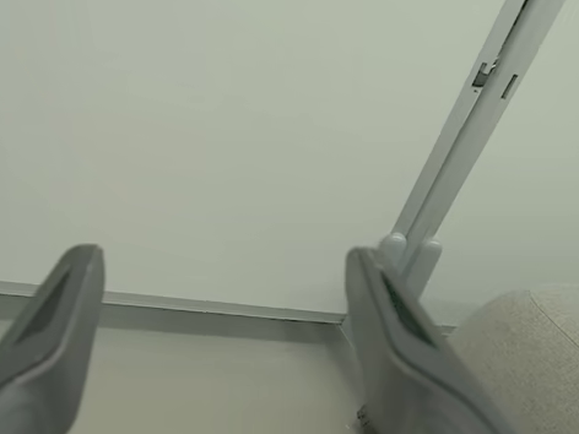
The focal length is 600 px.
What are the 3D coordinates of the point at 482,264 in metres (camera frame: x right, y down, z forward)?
(0.292, 0.073, 0.961)

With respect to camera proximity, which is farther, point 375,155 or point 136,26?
point 375,155

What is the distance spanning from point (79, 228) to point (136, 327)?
7.96 inches

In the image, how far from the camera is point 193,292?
0.81 metres

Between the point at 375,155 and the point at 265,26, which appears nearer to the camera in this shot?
the point at 265,26

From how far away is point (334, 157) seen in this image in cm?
77.5

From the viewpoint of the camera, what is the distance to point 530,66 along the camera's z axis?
2.629 feet

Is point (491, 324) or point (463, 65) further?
point (463, 65)

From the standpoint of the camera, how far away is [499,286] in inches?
39.42

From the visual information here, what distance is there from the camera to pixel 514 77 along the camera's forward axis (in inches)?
31.71

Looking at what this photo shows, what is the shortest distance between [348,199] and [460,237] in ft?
0.67

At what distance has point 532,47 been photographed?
0.79 m

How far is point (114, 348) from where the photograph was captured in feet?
2.56

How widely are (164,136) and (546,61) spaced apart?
1.603 feet

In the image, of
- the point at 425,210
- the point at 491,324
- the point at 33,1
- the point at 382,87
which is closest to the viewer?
the point at 33,1

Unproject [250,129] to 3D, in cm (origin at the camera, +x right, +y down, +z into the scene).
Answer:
(-4.5, -10.3, 71.2)

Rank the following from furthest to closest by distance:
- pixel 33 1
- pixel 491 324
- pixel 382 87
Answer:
1. pixel 382 87
2. pixel 491 324
3. pixel 33 1

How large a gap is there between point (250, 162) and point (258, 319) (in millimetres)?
321

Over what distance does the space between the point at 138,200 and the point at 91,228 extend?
6.7 cm

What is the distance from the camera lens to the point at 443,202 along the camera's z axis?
87.1 centimetres

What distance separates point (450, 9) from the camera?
72.5cm

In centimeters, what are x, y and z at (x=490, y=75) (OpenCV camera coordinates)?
(25.0, -17.8, 80.0)

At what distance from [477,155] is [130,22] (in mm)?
491
